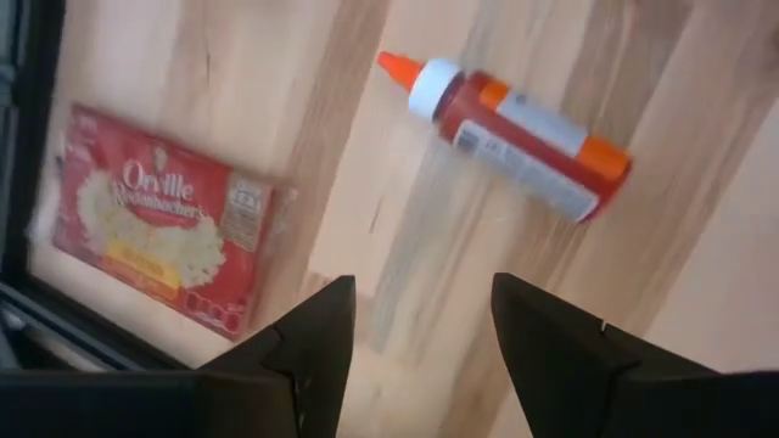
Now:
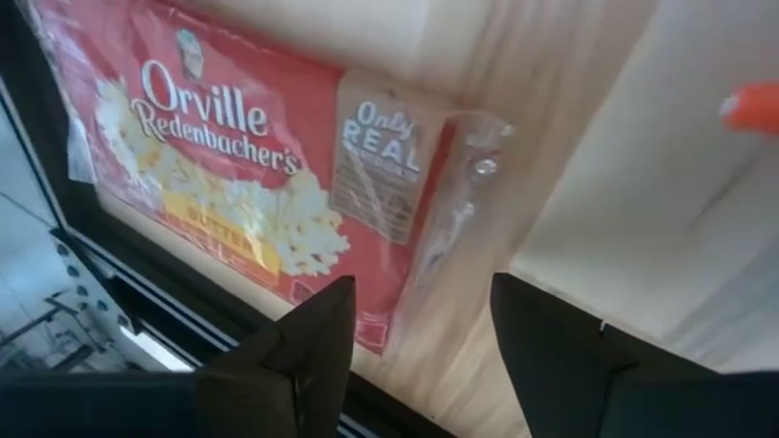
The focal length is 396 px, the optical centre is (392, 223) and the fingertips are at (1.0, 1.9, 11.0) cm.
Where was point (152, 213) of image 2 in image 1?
[93, 258]
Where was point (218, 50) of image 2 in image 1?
[175, 157]
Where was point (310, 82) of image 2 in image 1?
[218, 172]
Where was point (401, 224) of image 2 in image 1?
[253, 240]
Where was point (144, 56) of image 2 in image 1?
[130, 158]
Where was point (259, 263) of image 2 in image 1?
[167, 283]
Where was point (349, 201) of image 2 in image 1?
[229, 231]
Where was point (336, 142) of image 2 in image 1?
[226, 201]
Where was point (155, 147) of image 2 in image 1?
[115, 210]
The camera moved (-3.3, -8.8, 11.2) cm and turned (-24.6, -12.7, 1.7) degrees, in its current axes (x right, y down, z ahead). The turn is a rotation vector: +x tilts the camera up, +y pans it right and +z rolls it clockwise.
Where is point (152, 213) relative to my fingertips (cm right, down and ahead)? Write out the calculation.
Match in image 1: (93, 258)
Lens distortion: small
Without the rotation = (93, 258) rotated by (24.6, 12.7, -1.7) degrees = (202, 96)
Disparity in y = 96 - 213 = -117 px
Pixels from centre = 96 - 223 = -127 px
Depth = (focal length · move down - pixels from centre · move ahead) / disparity = (396 · (-8.8) - (-127) · 11.2) / (-117) = (-3484.8 - (-1422.4)) / (-117) = -2062.4 / (-117) = 17.6 cm
Right of the camera = (x - centre x) · depth / focal length = (152 - 392) · 17.6 / 396 = -10.7 cm
Down from the camera = (y - centre y) · depth / focal length = (213 - 223) · 17.6 / 396 = -0.4 cm
From the fingertips = (right, down, depth) - fingertips = (-10.7, -0.4, 17.6) - (1.0, 1.9, 11.0) = (-11.7, -2.3, 6.6) cm
Is that point where the fingertips would close? no
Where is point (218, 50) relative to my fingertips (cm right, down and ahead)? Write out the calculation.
Match in image 1: (175, 157)
Lens distortion: small
Without the rotation = (175, 157) rotated by (24.6, 12.7, -1.7) degrees = (248, -21)
Disparity in y = -21 - 50 = -71 px
Pixels from centre = -21 - 223 = -244 px
Depth = (focal length · move down - pixels from centre · move ahead) / disparity = (396 · (-8.8) - (-244) · 11.2) / (-71) = (-3484.8 - (-2732.8)) / (-71) = -752 / (-71) = 10.6 cm
Right of the camera = (x - centre x) · depth / focal length = (218 - 392) · 10.6 / 396 = -4.7 cm
Down from the camera = (y - centre y) · depth / focal length = (50 - 223) · 10.6 / 396 = -4.6 cm
From the fingertips = (right, down, depth) - fingertips = (-4.7, -4.6, 10.6) - (1.0, 1.9, 11.0) = (-5.7, -6.5, -0.4) cm
Is that point where the fingertips would close? no
